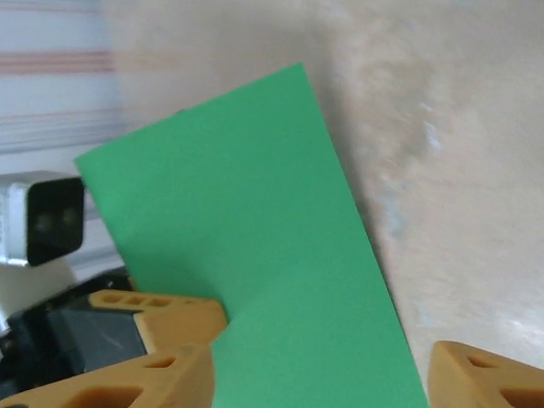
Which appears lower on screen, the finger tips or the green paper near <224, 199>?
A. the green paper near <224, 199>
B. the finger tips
B.
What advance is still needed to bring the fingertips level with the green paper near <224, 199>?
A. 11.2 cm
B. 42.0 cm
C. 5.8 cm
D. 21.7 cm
A.
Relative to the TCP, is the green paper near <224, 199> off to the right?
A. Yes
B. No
B.
